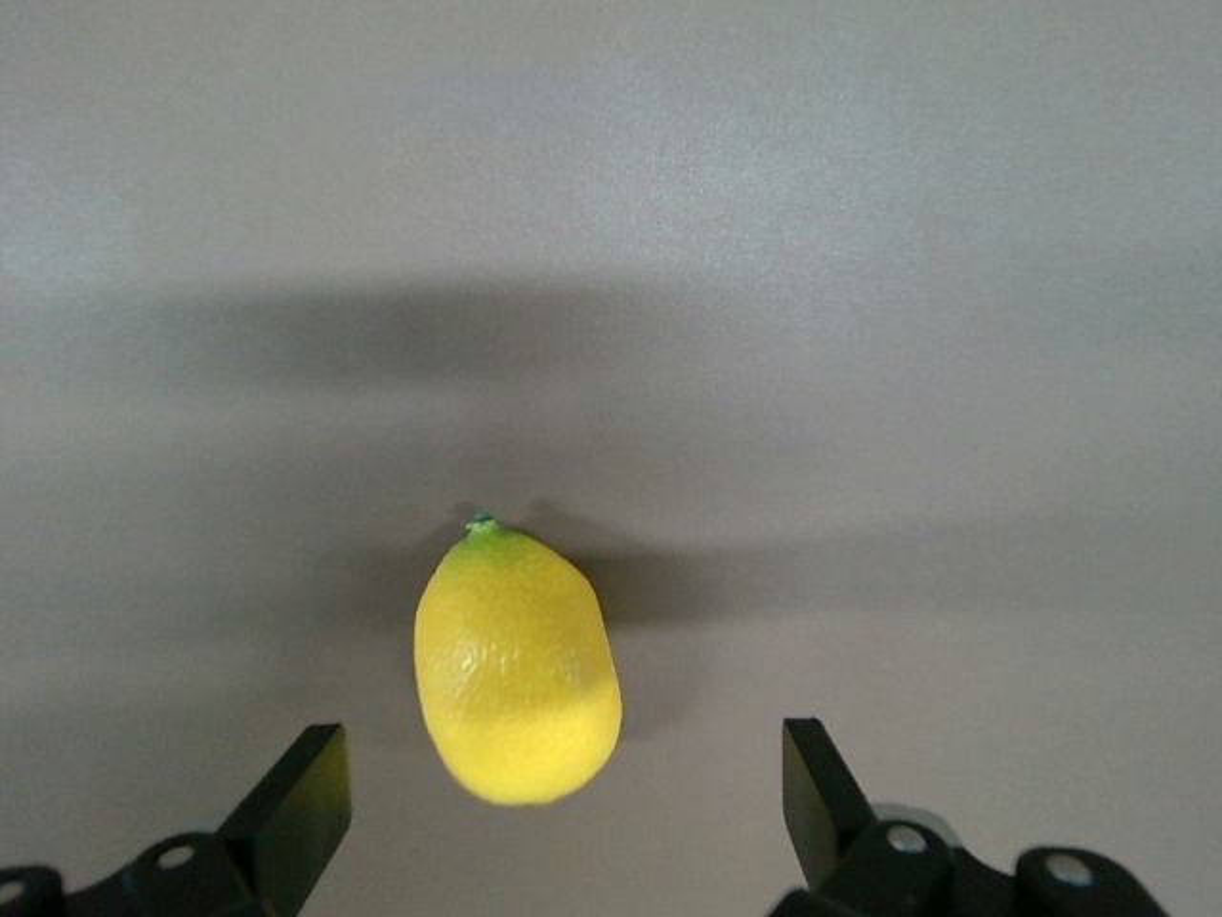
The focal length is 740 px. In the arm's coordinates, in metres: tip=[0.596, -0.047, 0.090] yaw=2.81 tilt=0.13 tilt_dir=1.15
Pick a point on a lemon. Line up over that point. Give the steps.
Lemon: at (516, 669)
Where the gripper would land: (579, 616)
Offset right in the image ~ -0.017 m
Offset up in the image ~ -0.009 m
Image right, in the arm's axes = (cos(yaw), sin(yaw)) = (cos(2.81), sin(2.81)) = (-0.946, 0.326)
Image up, in the arm's axes = (-sin(yaw), cos(yaw)) = (-0.326, -0.946)
Move = offset right * image right + offset up * image up = -0.017 * (-0.946, 0.326) + (-0.009) * (-0.326, -0.946) = (0.019, 0.003) m
New position = tip + move = (0.596, -0.047) + (0.019, 0.003) = (0.615, -0.044) m
Length of the move = sqrt(0.019**2 + 0.003**2) = 0.019 m
Lined up before the move (within 0.02 m)? 0.019 < 0.02, so yes
